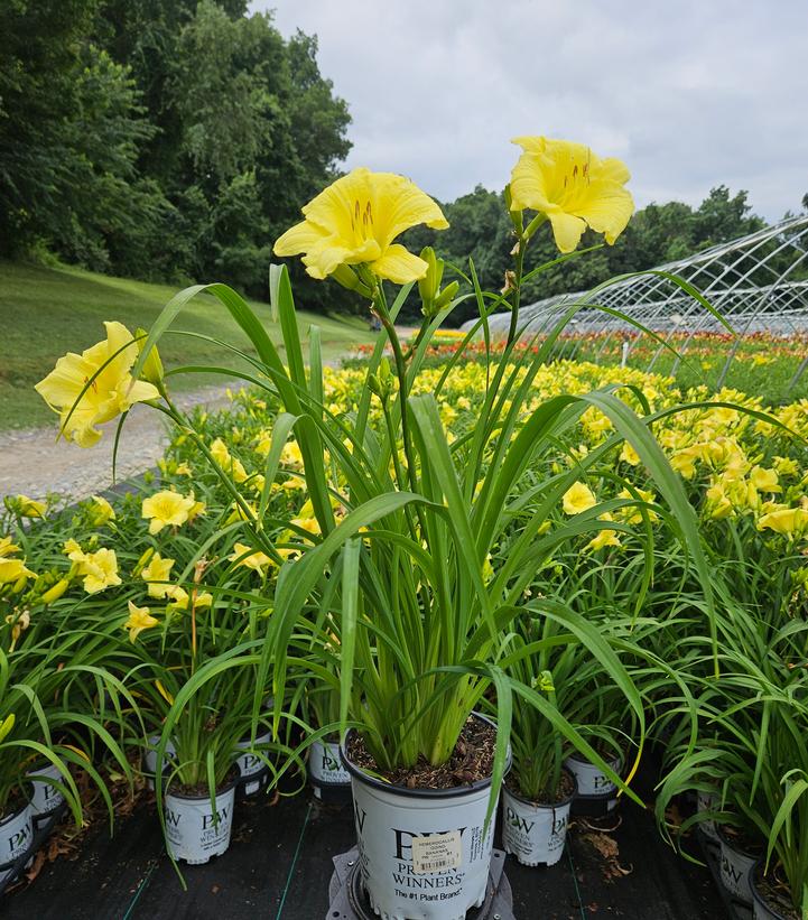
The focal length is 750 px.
<question>How long is the pot rim seen at [416, 792] from one end to the other (inches)? Answer in JSON.</question>
<answer>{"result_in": 6.3}</answer>
<question>Tell me the distance from the viewpoint to the pot rim seen at [416, 792]. Use inches. Answer in JSON.</question>
<answer>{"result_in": 29.7}</answer>
